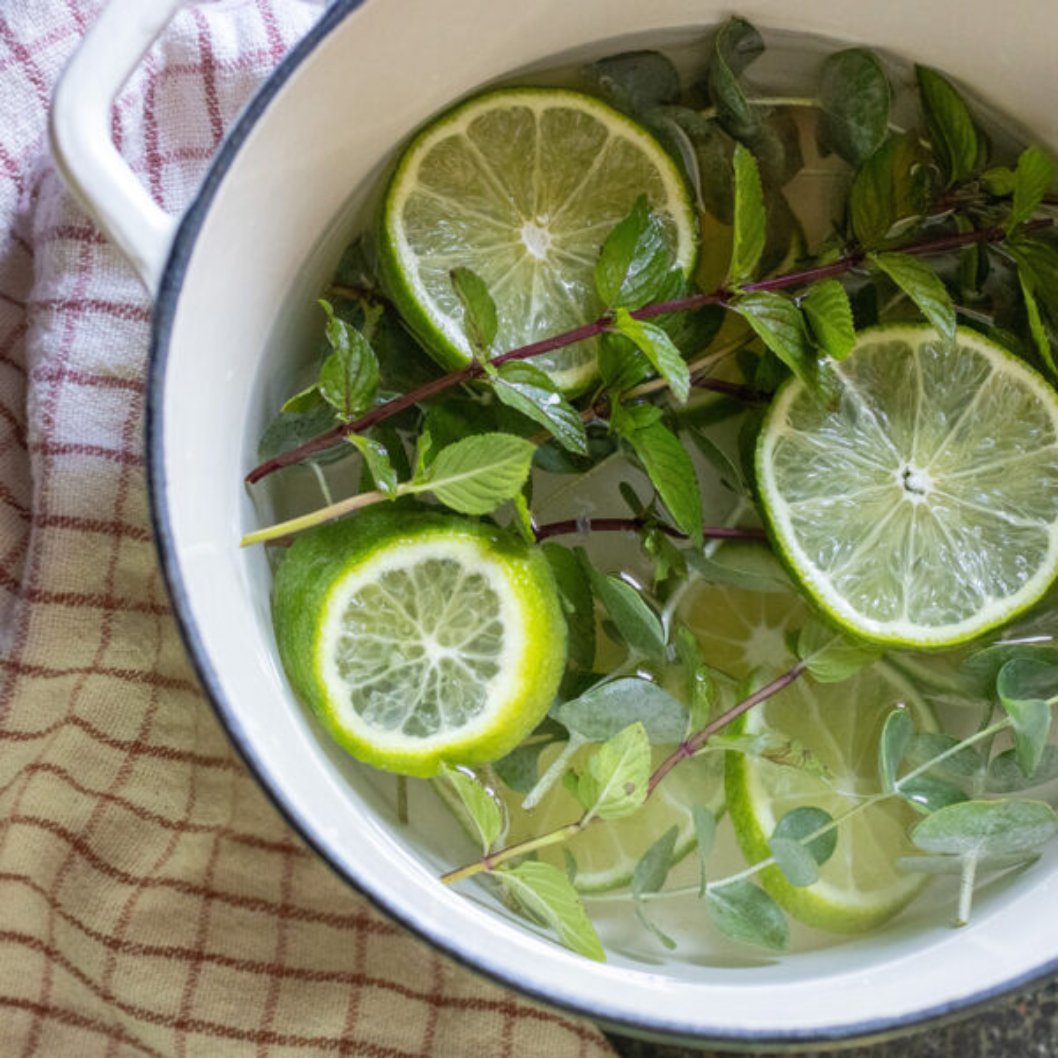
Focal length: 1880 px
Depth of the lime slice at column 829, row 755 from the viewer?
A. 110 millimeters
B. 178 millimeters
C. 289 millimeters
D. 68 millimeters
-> C.
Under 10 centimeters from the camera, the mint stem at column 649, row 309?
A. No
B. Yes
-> A.
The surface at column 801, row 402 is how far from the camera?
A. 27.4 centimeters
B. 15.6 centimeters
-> A.
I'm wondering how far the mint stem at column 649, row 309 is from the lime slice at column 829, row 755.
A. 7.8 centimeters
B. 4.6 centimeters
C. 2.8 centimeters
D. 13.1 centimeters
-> A.
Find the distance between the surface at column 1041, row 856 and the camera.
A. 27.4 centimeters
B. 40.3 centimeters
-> A.
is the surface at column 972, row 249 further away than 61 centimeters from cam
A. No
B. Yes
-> A.
